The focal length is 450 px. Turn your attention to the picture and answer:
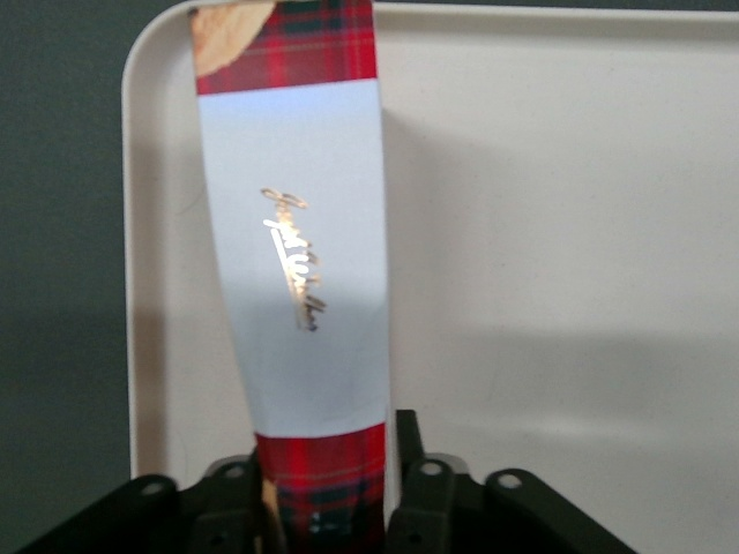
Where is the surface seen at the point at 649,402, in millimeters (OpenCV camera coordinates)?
(115, 50, 186)

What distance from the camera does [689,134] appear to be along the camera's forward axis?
0.17 meters

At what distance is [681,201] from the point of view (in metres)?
0.17

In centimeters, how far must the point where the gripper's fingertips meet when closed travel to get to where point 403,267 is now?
6.7

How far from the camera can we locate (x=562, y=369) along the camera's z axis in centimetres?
18.6

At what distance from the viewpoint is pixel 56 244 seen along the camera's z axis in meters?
0.19

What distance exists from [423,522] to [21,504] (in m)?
0.21

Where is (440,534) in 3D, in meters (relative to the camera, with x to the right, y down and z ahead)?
(0.013, 0.047, 0.084)

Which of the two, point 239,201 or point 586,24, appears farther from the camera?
point 586,24

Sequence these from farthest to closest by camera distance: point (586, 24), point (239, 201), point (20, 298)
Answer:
point (20, 298), point (586, 24), point (239, 201)

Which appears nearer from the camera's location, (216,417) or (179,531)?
(179,531)

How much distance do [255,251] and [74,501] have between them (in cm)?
19.2

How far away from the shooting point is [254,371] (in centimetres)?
9.6

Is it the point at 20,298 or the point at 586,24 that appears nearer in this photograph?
the point at 586,24

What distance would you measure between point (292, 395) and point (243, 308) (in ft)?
0.07

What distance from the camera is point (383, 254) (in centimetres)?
9.3

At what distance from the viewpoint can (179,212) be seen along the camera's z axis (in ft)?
0.60

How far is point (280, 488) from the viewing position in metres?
0.10

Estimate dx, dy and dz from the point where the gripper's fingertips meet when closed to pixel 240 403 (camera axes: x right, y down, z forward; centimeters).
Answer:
(-4.5, 0.0, 3.0)

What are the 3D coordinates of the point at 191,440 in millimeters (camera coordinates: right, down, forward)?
(-80, 69, 196)

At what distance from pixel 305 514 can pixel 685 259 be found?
17.1cm

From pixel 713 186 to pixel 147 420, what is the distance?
0.821 feet

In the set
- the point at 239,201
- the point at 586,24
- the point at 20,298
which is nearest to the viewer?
the point at 239,201

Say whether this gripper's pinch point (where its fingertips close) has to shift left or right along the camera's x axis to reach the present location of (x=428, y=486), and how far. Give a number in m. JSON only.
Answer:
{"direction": "right", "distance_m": 0.026}

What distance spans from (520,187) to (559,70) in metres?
0.05

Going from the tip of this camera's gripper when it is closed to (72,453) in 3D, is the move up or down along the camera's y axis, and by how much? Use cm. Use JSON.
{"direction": "down", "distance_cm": 2.4}

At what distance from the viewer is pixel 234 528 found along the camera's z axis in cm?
8.7
